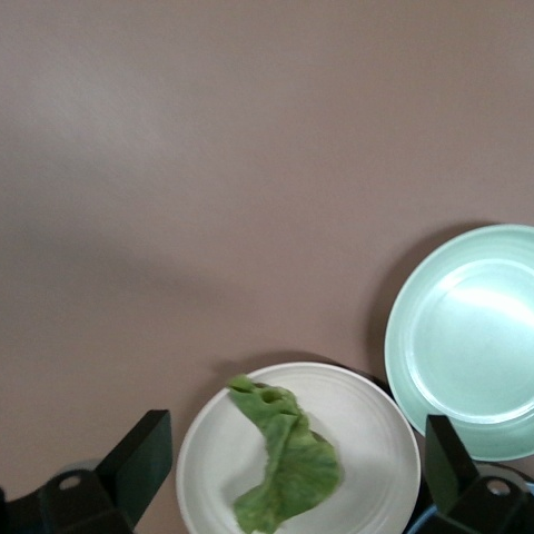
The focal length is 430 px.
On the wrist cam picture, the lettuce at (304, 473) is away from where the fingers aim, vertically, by 12 centimeters down.
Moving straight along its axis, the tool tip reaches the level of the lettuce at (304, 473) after 18 centimeters.
